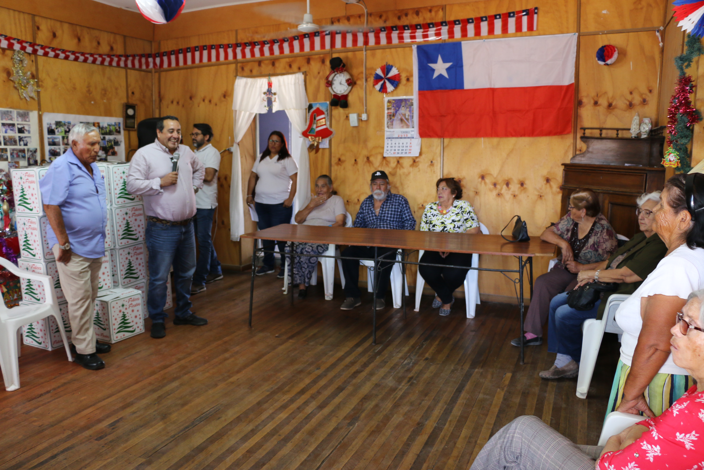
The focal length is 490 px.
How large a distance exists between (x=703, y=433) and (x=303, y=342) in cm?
278

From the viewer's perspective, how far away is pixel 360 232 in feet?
13.7

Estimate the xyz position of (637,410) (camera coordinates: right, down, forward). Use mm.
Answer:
(1001, 616, 1734)

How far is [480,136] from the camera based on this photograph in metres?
4.60

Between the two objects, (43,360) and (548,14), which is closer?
(43,360)

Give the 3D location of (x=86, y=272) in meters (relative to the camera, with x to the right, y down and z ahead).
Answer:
(-1.73, 0.24, 3.22)

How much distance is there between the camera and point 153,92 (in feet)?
20.0

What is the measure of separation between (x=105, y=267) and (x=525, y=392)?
317cm

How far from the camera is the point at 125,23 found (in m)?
5.72

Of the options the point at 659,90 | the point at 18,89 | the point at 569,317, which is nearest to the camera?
the point at 569,317

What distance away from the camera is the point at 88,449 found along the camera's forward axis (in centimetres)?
234

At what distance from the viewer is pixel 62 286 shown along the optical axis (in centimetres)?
322

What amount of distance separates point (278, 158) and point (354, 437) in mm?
3454

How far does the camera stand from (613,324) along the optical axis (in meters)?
2.83

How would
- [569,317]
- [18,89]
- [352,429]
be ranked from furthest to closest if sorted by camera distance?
[18,89] → [569,317] → [352,429]

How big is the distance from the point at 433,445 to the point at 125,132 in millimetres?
5143

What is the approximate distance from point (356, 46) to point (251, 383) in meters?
3.50

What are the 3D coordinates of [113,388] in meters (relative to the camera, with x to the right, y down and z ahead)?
(-1.43, 0.92, 2.97)

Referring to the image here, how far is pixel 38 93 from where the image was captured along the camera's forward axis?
4914 millimetres

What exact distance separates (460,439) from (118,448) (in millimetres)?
1645

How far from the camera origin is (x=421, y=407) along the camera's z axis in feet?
9.02

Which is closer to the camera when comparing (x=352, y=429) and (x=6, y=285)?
(x=352, y=429)

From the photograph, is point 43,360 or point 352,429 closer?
point 352,429
